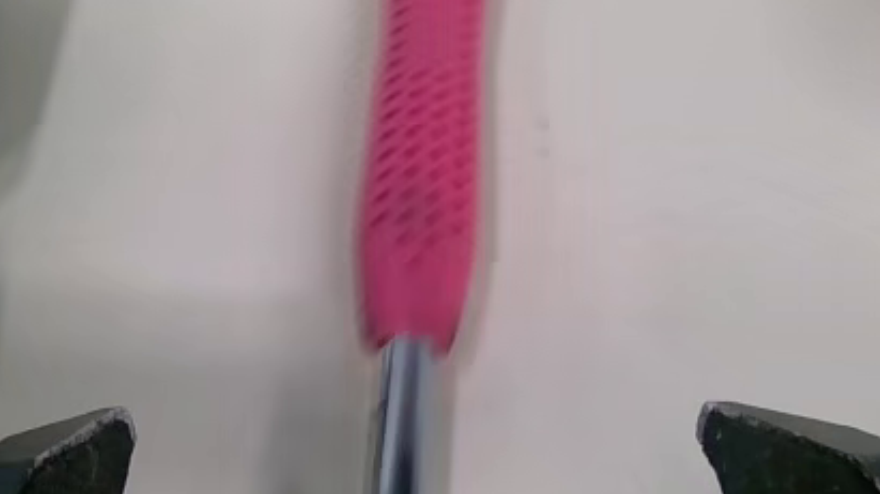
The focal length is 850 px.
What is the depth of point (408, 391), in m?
0.14
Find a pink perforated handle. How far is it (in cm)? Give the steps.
Pixel: (421, 194)
Endpoints: (371, 127), (480, 136)
Span in pixels = sqrt((480 - 371)**2 + (136 - 127)**2) = 109 px
Physical span ~ 2.1 cm
Distance from the camera = focal length * physical span / span in pixels = 850 * 2.1 / 109 = 16.4 cm
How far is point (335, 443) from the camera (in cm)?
14.3
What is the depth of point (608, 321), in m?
0.16
